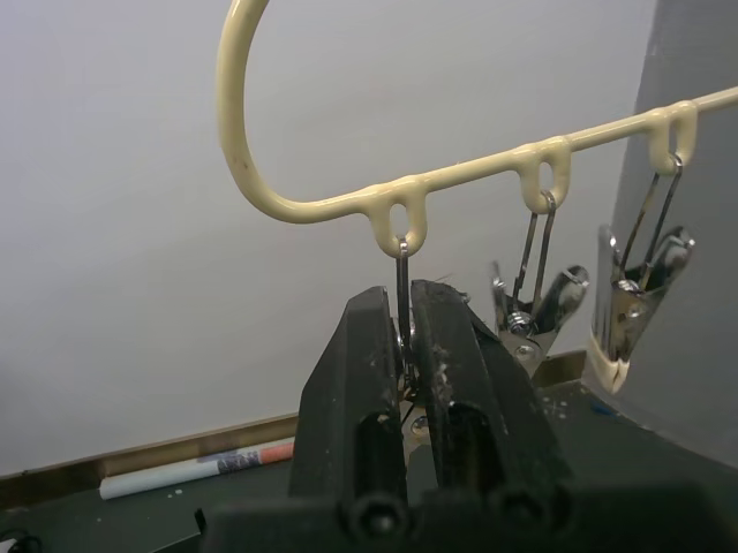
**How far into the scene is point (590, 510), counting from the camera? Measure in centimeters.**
Approx. 4.5 cm

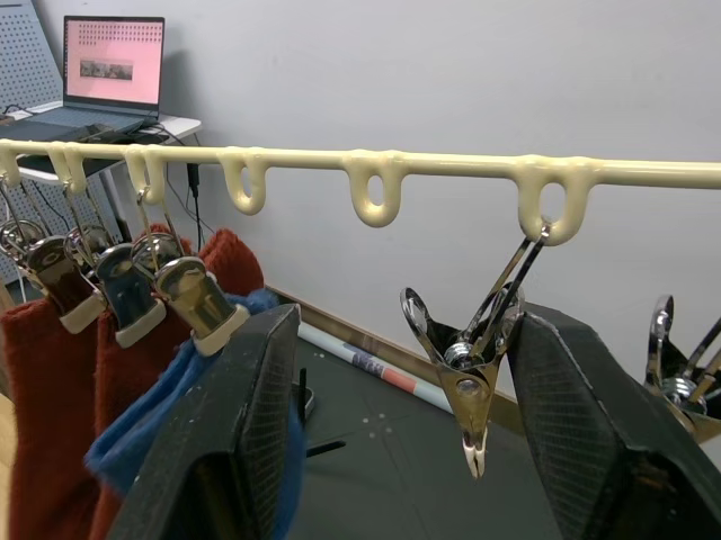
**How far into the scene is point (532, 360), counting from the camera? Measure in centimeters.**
Approx. 8.8 cm

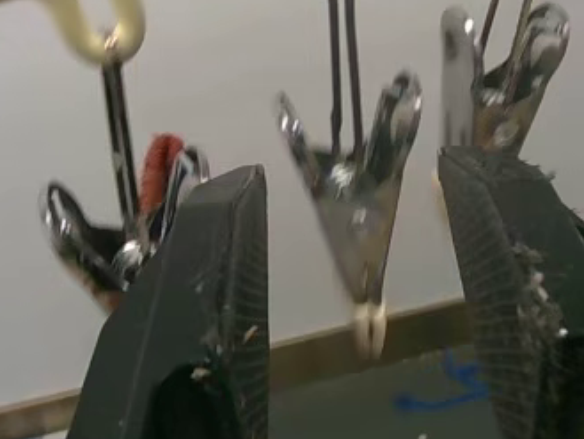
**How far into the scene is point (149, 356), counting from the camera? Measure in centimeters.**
Approx. 6.8 cm

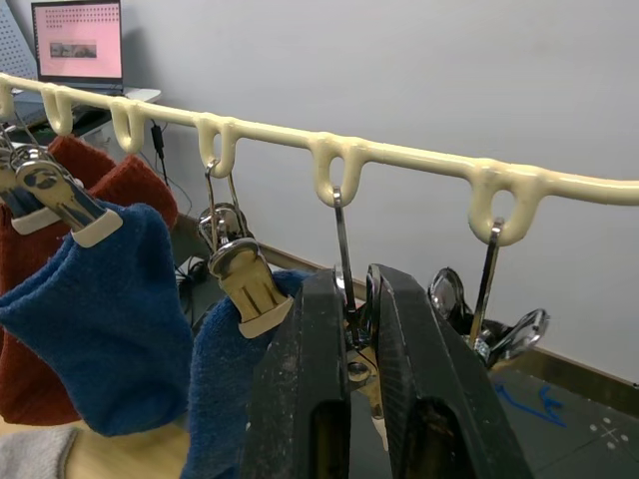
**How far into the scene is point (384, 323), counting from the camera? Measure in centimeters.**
Approx. 8.1 cm

